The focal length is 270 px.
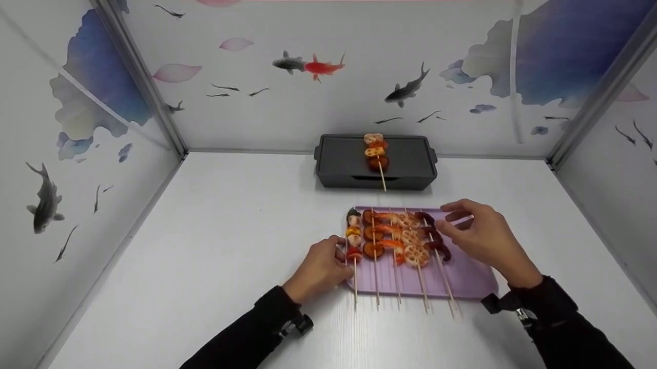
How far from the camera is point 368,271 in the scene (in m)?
0.586

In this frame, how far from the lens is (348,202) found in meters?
0.728

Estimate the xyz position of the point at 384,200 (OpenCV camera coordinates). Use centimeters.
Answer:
(16.1, 4.5, 72.7)

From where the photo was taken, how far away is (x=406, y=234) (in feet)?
2.047

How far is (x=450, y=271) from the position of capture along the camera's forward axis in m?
0.579

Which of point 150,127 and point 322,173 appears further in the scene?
point 150,127

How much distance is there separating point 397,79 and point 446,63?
4.76 inches

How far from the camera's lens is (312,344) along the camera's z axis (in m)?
0.486

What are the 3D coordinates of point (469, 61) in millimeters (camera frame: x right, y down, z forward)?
(362, -306, 679)

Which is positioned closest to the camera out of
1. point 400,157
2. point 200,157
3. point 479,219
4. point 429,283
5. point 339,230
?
point 479,219

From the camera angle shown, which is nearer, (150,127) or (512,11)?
(512,11)

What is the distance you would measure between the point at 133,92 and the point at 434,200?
2.842 feet

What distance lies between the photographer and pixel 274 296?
477 mm

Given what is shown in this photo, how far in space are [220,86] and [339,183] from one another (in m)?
0.446

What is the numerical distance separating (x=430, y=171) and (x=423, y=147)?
102 mm

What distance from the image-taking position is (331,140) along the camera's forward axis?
31.47 inches

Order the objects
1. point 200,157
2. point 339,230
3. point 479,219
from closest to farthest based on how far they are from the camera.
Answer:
point 479,219 < point 339,230 < point 200,157

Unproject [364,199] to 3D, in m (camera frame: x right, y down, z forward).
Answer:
(0.111, 0.043, 0.732)

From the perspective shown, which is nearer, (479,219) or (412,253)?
(479,219)

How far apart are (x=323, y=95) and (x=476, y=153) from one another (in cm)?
51.8

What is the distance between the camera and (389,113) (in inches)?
31.41

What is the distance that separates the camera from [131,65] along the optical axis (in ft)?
2.357

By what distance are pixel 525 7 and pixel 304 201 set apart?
26.25 inches
